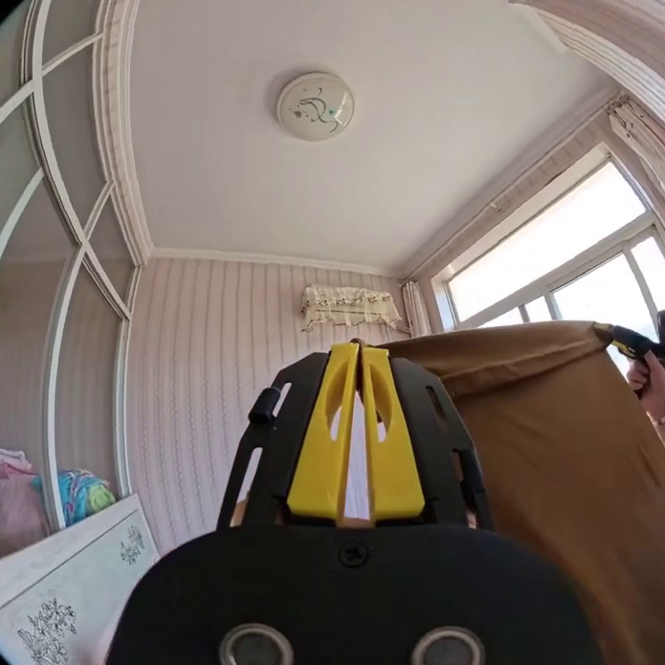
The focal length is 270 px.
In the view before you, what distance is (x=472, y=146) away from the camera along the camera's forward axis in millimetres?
1748

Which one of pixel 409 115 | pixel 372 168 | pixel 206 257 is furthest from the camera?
pixel 206 257

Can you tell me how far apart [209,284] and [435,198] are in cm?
232.6

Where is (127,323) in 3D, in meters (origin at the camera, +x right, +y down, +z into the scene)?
(-1.718, -0.085, 1.904)

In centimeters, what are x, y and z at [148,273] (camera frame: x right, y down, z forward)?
(-173.8, -56.0, 219.8)

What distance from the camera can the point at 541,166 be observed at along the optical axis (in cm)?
173.2

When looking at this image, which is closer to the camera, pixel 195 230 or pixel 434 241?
pixel 195 230

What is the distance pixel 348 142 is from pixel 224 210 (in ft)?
3.875

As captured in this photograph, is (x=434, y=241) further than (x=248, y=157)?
Yes

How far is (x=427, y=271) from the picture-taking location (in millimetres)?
3225

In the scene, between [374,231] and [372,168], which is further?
[374,231]

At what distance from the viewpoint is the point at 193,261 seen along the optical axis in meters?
2.446

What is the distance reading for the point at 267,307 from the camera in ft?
8.422

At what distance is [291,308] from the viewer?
105.19 inches

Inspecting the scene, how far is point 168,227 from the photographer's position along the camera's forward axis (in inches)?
84.42

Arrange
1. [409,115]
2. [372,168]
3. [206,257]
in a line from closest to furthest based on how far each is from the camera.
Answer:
[409,115]
[372,168]
[206,257]

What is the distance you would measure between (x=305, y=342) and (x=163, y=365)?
1296mm

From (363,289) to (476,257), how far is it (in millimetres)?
1416

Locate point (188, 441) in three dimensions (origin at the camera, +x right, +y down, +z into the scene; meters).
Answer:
(-1.126, 0.819, 1.832)

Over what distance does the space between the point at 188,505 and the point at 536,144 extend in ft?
13.681

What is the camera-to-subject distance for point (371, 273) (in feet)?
11.042

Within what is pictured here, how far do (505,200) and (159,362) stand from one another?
139.03 inches

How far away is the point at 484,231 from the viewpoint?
2.451 meters
